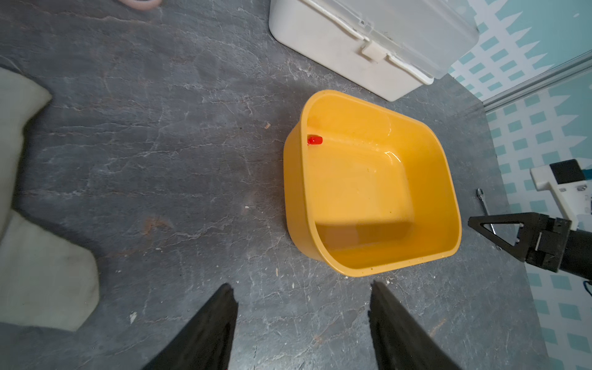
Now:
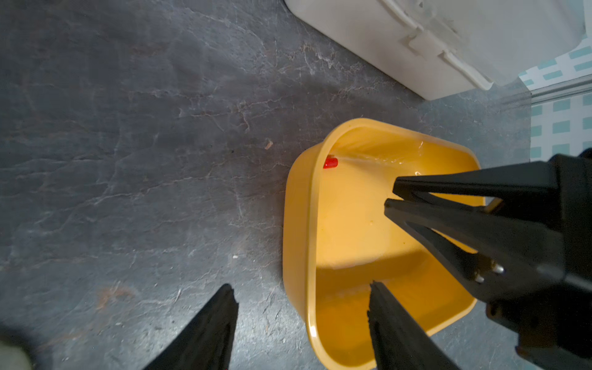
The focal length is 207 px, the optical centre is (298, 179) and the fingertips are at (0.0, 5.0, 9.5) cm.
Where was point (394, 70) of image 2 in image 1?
[357, 77]
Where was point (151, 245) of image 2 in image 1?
[183, 190]
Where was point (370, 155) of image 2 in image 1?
[349, 136]
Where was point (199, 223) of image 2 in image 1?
[217, 178]
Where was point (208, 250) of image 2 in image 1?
[226, 199]
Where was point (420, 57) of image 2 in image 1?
[373, 63]
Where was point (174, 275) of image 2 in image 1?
[200, 215]
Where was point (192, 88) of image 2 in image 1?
[211, 84]
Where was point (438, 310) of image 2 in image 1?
[425, 252]
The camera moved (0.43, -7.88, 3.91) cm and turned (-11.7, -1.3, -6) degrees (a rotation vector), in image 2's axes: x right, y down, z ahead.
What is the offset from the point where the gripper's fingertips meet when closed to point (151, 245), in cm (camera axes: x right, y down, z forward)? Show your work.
Match in image 1: (183, 190)
Lens distortion: small
Corrected for the turn = (183, 190) rotated by (11.7, 1.3, 6) degrees = (189, 136)
Parallax in y = 136 - 245 = -109 px
Pixels from centre = 136 - 179 = -43 px
Depth = (focal length * move down - pixels from centre * move ahead) / parallax = (207 * (-7.88) - (-43) * 3.91) / (-109) = (-1631.16 - (-168.13)) / (-109) = -1463.03 / (-109) = 13.4 cm
Right of the camera ≈ -9.5 cm
Down from the camera ≈ 4.0 cm
From the fingertips = (right, down, depth) - fingertips = (-9.5, 4.0, 13.4) - (0.0, 5.0, 9.5) = (-9.5, -1.0, 3.9) cm
Is that point where the fingertips would close? no
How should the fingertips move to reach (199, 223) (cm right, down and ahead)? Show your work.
Match in image 1: (217, 178)
Lens distortion: small
Corrected for the turn = (217, 178) rotated by (11.7, 1.3, 6) degrees = (223, 127)
Parallax in y = 127 - 223 = -96 px
Pixels from centre = 127 - 179 = -52 px
Depth = (focal length * move down - pixels from centre * move ahead) / parallax = (207 * (-7.88) - (-52) * 3.91) / (-96) = (-1631.16 - (-203.32)) / (-96) = -1427.84 / (-96) = 14.9 cm
Right of the camera ≈ -7.2 cm
Down from the camera ≈ 3.0 cm
From the fingertips = (right, down, depth) - fingertips = (-7.2, 3.0, 14.9) - (0.0, 5.0, 9.5) = (-7.2, -2.0, 5.4) cm
Is that point where the fingertips would close? no
